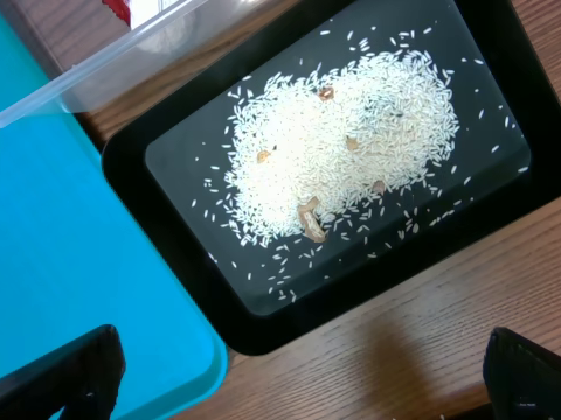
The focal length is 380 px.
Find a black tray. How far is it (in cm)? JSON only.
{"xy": [521, 175], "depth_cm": 27.8}
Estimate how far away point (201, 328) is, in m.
0.32
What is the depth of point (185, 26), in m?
0.20
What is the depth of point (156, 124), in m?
0.27
